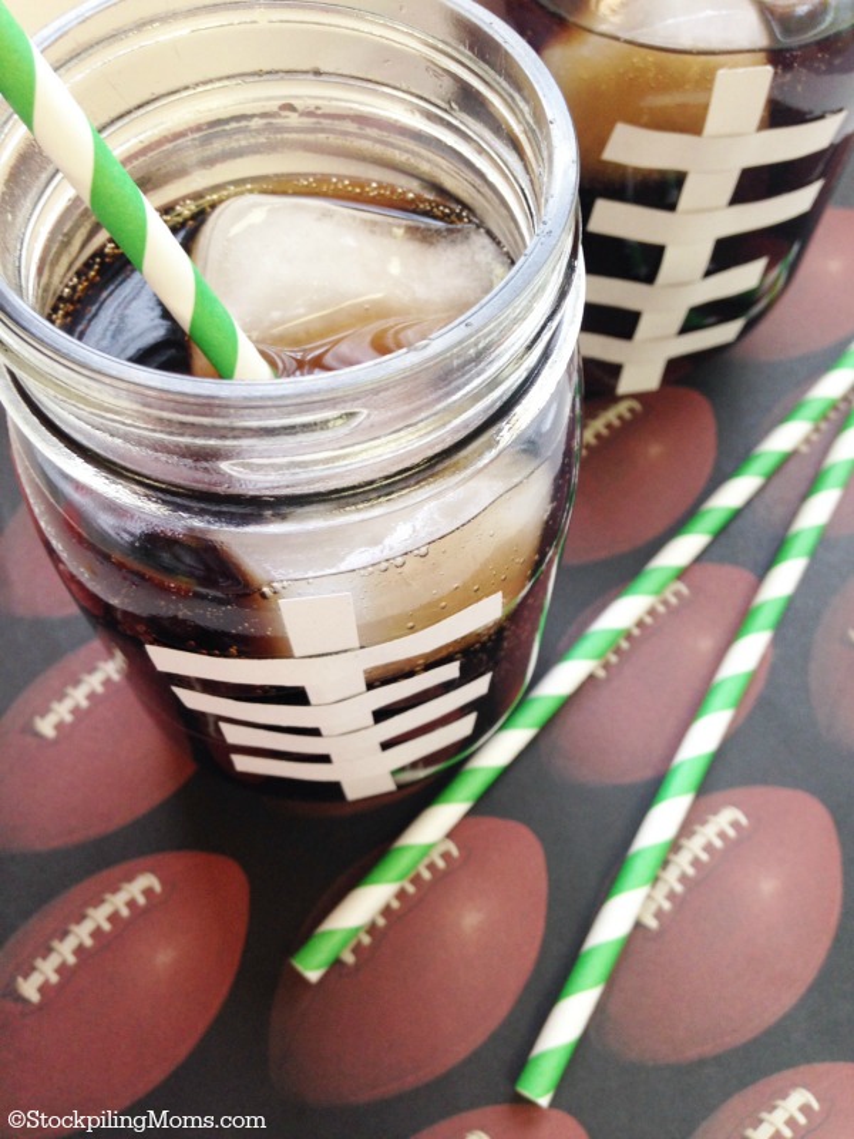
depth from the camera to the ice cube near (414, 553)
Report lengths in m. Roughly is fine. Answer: 0.23 metres
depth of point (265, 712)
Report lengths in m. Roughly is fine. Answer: 0.25 metres
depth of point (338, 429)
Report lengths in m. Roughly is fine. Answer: 0.21 metres
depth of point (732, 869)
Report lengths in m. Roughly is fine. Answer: 0.29 metres
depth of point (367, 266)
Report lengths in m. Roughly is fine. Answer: 0.26 metres
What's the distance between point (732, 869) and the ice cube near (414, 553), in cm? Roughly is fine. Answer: 10 centimetres
